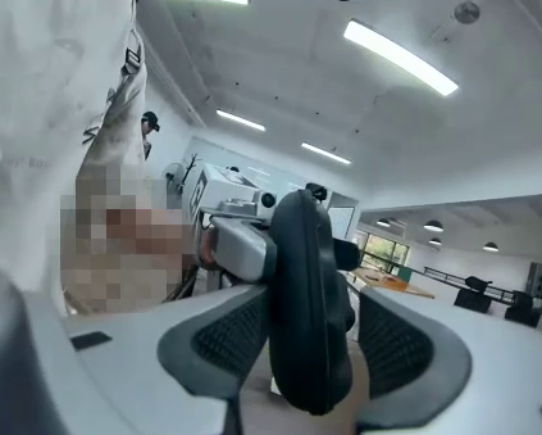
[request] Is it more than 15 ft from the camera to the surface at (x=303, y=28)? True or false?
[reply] false
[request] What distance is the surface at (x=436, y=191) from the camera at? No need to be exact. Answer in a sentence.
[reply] Seen from the camera, the surface at (x=436, y=191) lies at a depth of 7 ft.
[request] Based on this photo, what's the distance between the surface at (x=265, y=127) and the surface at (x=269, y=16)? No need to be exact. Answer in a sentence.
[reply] A straight line from the surface at (x=265, y=127) to the surface at (x=269, y=16) would be 11 ft long.
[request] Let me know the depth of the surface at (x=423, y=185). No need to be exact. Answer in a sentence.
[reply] The surface at (x=423, y=185) appears at a camera distance of 9 ft.
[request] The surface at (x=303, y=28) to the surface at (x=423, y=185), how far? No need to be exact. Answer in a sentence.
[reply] The direct distance between the surface at (x=303, y=28) and the surface at (x=423, y=185) works out to 10 ft.
